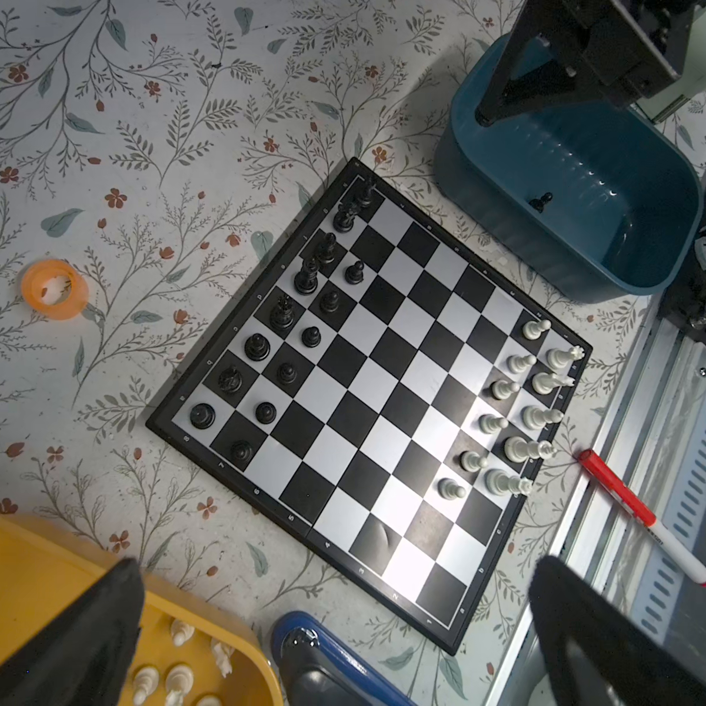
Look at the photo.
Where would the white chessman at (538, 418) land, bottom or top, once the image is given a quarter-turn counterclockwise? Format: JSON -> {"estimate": "top"}
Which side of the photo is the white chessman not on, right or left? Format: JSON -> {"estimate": "left"}
